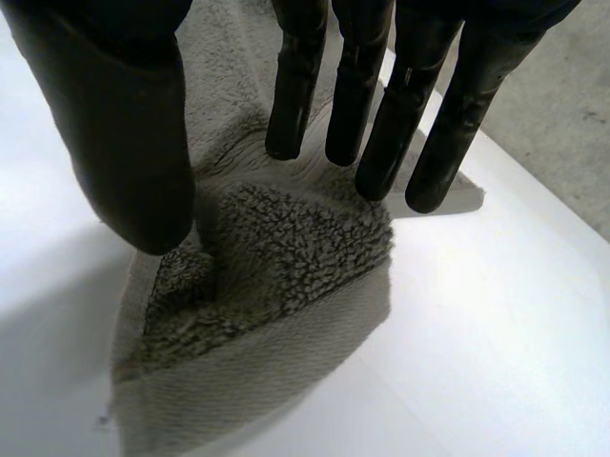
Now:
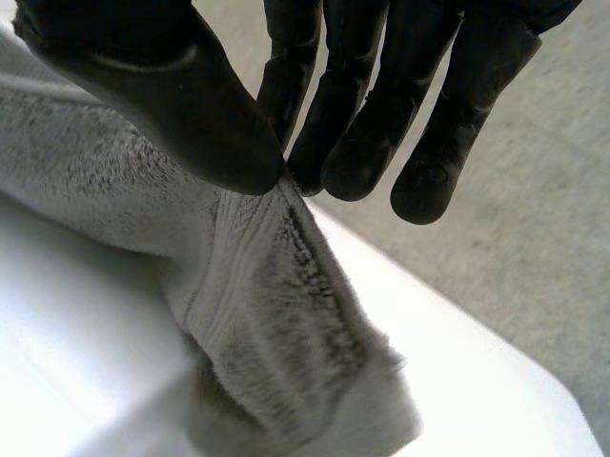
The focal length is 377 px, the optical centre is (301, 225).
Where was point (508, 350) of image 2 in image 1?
[593, 237]
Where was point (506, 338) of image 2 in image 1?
[592, 226]
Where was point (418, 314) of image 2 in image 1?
[503, 185]
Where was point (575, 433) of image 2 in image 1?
out of view
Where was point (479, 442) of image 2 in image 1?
[554, 309]
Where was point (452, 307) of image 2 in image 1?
[538, 185]
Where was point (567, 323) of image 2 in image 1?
out of view
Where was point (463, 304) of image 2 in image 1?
[552, 183]
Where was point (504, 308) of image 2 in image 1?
[601, 193]
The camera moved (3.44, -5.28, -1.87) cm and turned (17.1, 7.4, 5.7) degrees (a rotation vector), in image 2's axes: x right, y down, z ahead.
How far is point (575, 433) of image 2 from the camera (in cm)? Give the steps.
In image 1: out of view, so can't triangulate
Estimated depth ≈ 48.3 cm
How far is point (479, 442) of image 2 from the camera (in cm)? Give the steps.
In image 1: (554, 309)
Lens distortion: small
Corrected for the turn = (554, 309) rotated by (-17.1, -7.4, -5.7) degrees = (523, 402)
Parallax in x = 523 - 479 = 44 px
Pixels from centre = 523 - 301 = 222 px
Depth = (focal length · move right - pixels from centre · move ahead) / parallax = (377 · 3.44 - 222 · (-1.87)) / 44 = (1296.88 - (-415.14)) / 44 = 1712.02 / 44 = 38.9 cm
